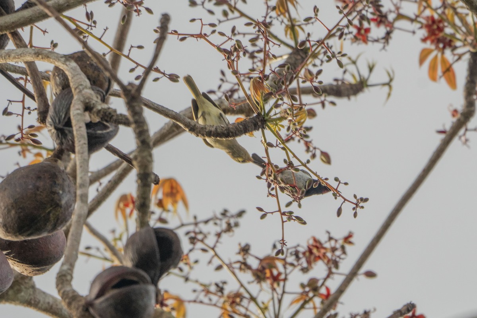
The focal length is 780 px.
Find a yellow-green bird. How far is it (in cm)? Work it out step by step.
Position in the image: (214, 118)
Opposite edges: (183, 77), (241, 162)
Span in pixels = √((241 - 183)² + (162 - 77)²) = 103 px
True span ≈ 11.0 cm
Depth = focal length × true span / span in pixels = 780 × 11.0 / 103 = 83.3 cm
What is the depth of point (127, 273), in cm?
41.5
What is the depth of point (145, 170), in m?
0.409
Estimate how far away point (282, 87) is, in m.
0.590
